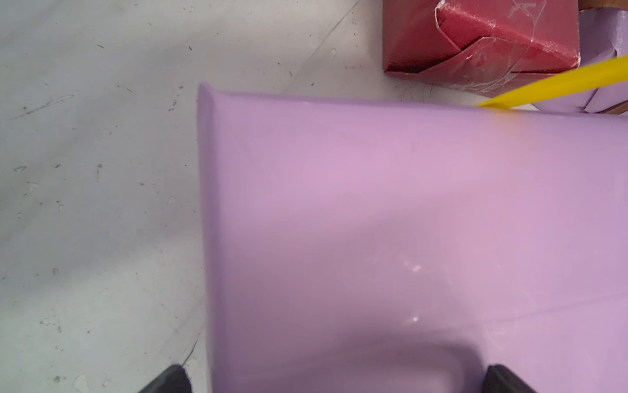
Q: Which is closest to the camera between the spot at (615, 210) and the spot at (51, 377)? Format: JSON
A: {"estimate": "spot at (615, 210)"}
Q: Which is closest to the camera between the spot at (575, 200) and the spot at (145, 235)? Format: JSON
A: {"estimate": "spot at (575, 200)"}
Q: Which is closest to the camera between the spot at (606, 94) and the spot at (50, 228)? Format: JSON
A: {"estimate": "spot at (50, 228)"}
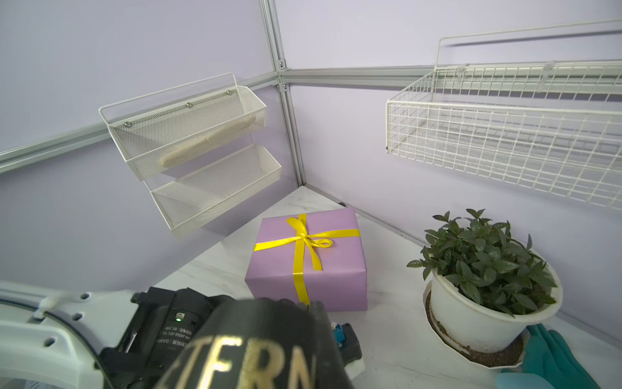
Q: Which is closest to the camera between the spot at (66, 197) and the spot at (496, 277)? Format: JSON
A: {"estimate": "spot at (496, 277)"}
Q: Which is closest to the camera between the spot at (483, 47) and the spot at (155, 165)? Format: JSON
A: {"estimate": "spot at (483, 47)"}
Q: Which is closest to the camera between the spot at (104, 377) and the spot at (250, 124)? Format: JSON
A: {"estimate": "spot at (104, 377)"}
